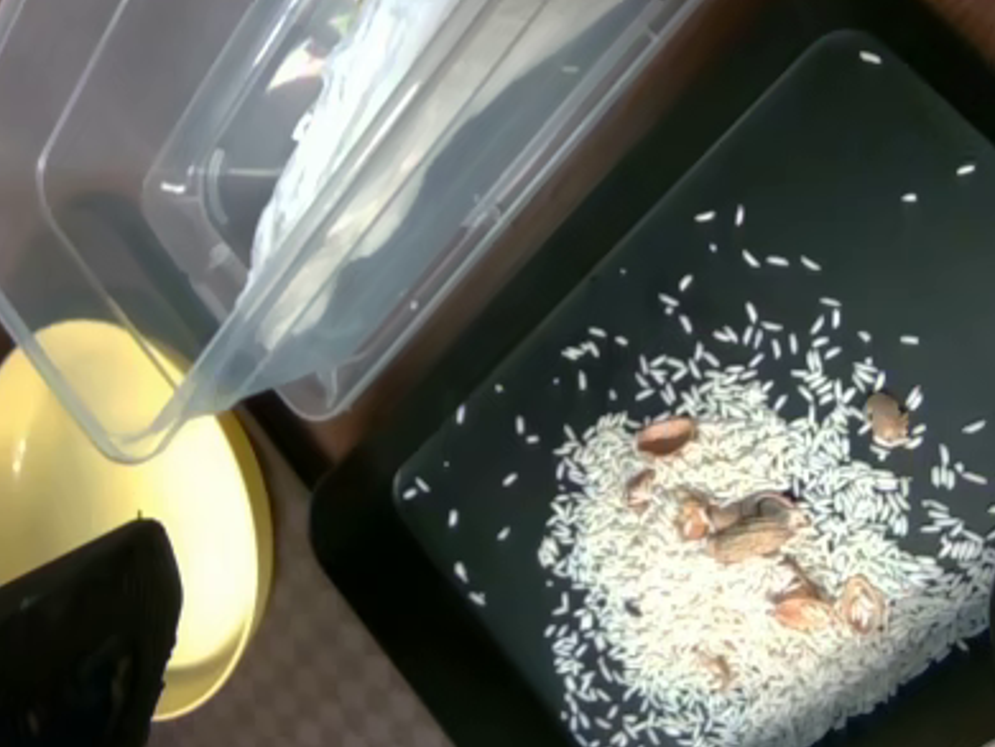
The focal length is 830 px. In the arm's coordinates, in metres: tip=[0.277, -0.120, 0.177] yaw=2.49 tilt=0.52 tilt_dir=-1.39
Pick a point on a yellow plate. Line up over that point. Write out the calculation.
Yellow plate: at (57, 493)
Going straight down, the gripper lands at: (799, 358)
Gap right in the image ~ -0.357 m
Gap up in the image ~ -0.094 m
Image right, in the arm's axes = (cos(yaw), sin(yaw)) = (cos(2.49), sin(2.49)) = (-0.795, 0.606)
Image up, in the arm's axes = (-sin(yaw), cos(yaw)) = (-0.606, -0.795)
Move = gap right * image right + gap up * image up = -0.357 * (-0.795, 0.606) + (-0.094) * (-0.606, -0.795) = (0.341, -0.142) m
Goal = tip + move = (0.277, -0.120) + (0.341, -0.142) = (0.618, -0.262) m
Distance to move = sqrt(0.341**2 + (-0.142)**2) = 0.369 m
Lined up already (within 0.02 m)? 0.369 >= 0.02, so no
